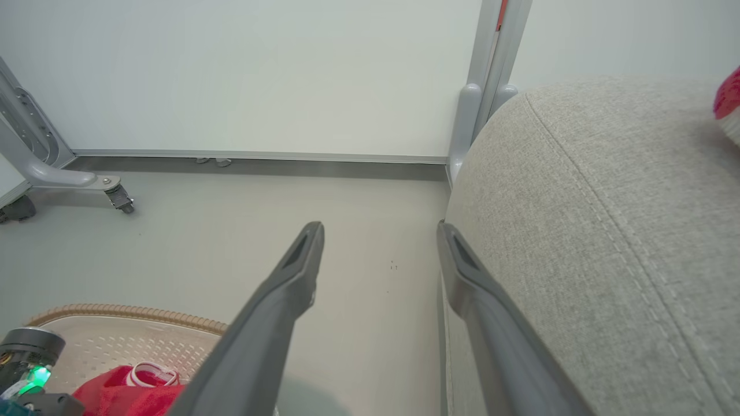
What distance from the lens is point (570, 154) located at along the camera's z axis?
17.7 cm

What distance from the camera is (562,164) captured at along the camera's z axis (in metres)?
0.176

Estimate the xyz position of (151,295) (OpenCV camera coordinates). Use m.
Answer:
(-0.370, 0.150, 0.471)

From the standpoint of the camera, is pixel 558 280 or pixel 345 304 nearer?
pixel 558 280

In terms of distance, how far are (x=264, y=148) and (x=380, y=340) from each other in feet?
1.560

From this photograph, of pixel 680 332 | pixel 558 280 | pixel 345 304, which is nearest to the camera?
pixel 680 332

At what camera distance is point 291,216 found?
60.3 centimetres

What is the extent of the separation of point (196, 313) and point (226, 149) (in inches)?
14.58

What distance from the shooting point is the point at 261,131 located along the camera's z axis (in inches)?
24.21

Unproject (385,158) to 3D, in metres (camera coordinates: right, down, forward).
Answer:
(0.036, -0.111, 0.641)

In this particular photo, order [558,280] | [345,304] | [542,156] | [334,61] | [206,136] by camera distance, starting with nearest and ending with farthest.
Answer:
[558,280] < [542,156] < [345,304] < [334,61] < [206,136]

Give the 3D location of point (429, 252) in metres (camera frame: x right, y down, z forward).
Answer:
(0.111, 0.084, 0.526)

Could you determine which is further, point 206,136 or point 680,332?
point 206,136

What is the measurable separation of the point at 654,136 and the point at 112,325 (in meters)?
0.494

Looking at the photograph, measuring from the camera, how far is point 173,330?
0.955 ft

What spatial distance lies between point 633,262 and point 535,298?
0.046 m

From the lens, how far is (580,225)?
14.4 cm

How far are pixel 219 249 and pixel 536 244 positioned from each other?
1.774ft

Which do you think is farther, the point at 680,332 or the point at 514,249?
the point at 514,249

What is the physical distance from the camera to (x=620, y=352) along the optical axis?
0.340ft

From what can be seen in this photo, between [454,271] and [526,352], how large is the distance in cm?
2.9

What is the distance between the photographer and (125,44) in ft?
1.668

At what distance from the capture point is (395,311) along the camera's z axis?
17.39 inches
